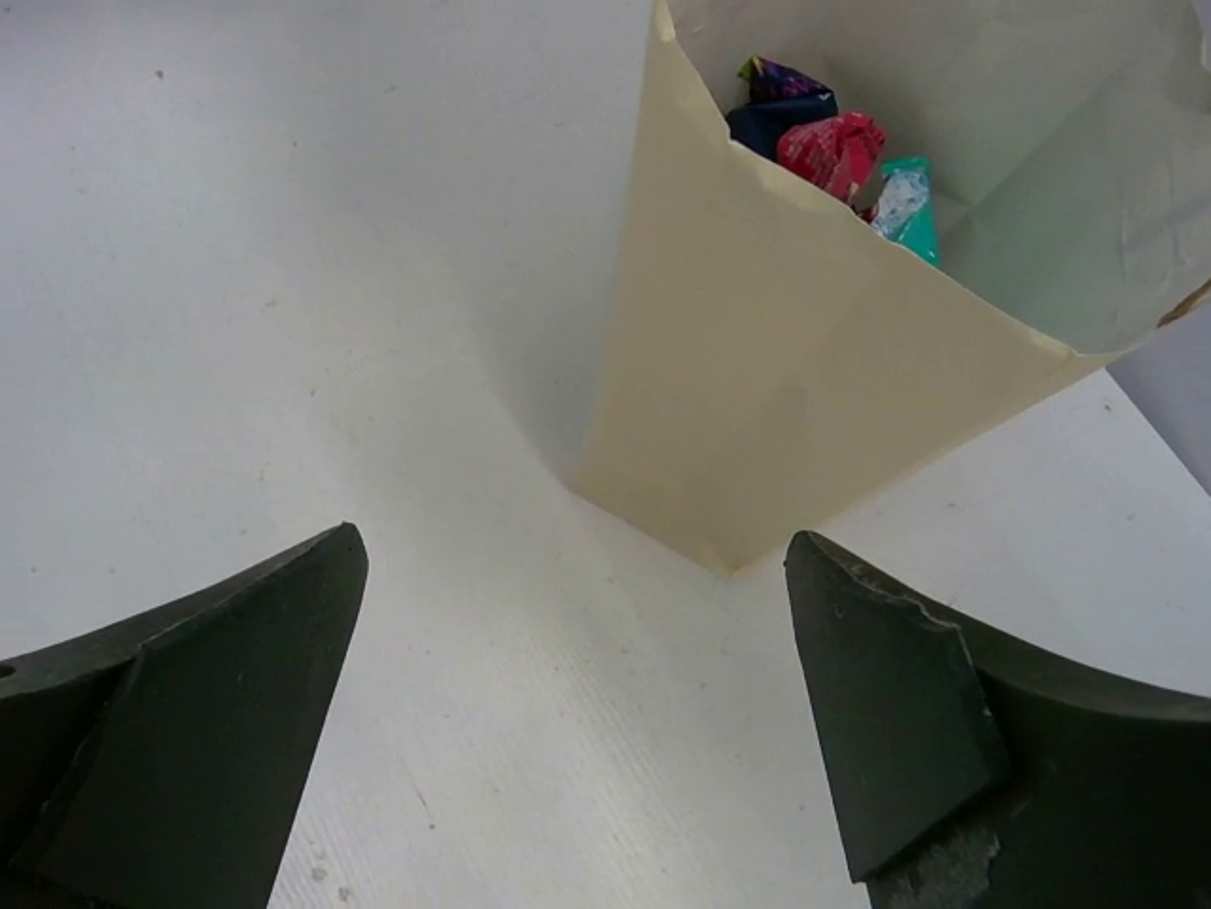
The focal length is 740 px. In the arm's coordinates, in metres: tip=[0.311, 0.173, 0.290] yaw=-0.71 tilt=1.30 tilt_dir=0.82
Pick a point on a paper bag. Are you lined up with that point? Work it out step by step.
Paper bag: pixel (797, 364)
Going straight down, the gripper lands at: (507, 697)
Gap right in the picture ~ 0.086 m
Gap up in the picture ~ 0.094 m
Picture right, in the arm's axes = (cos(yaw), sin(yaw)) = (cos(-0.71), sin(-0.71)) = (0.758, -0.652)
Picture up, in the arm's axes = (-sin(yaw), cos(yaw)) = (0.652, 0.758)
Move = gap right * picture right + gap up * picture up = 0.086 * (0.758, -0.652) + 0.094 * (0.652, 0.758) = (0.126, 0.015) m
New position = tip + move = (0.311, 0.173) + (0.126, 0.015) = (0.437, 0.188) m
Distance to move = sqrt(0.126**2 + 0.015**2) = 0.127 m
Lined up (within 0.02 m)? 0.127 >= 0.02, so no
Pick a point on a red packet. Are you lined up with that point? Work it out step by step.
Red packet: pixel (829, 152)
Going straight down, the gripper lands at: (507, 697)
Gap right in the picture ~ 0.102 m
Gap up in the picture ~ 0.183 m
Picture right, in the arm's axes = (cos(yaw), sin(yaw)) = (cos(-0.71), sin(-0.71)) = (0.758, -0.652)
Picture up, in the arm's axes = (-sin(yaw), cos(yaw)) = (0.652, 0.758)
Move = gap right * picture right + gap up * picture up = 0.102 * (0.758, -0.652) + 0.183 * (0.652, 0.758) = (0.197, 0.072) m
New position = tip + move = (0.311, 0.173) + (0.197, 0.072) = (0.508, 0.245) m
Distance to move = sqrt(0.197**2 + 0.072**2) = 0.210 m
Lined up (within 0.02 m)? 0.210 >= 0.02, so no
